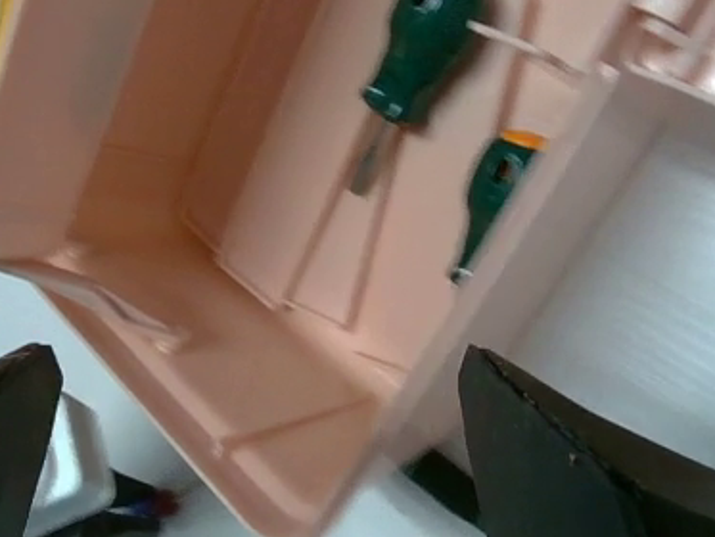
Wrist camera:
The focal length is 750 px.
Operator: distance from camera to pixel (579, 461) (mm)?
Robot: 93 mm.
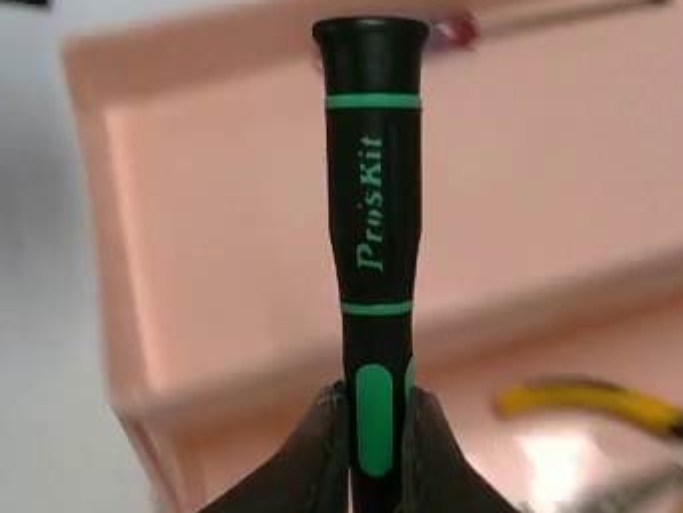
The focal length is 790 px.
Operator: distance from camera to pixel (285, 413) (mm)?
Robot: 365 mm.
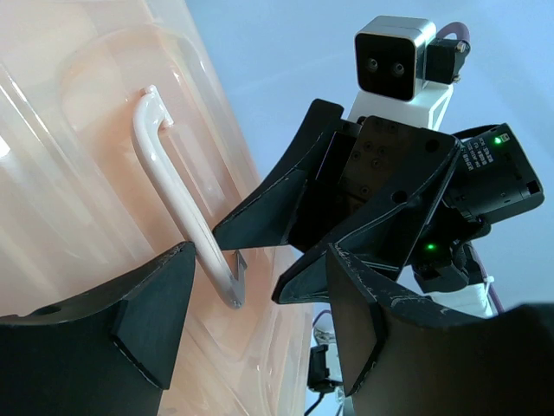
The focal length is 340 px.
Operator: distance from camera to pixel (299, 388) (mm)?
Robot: 266 mm.
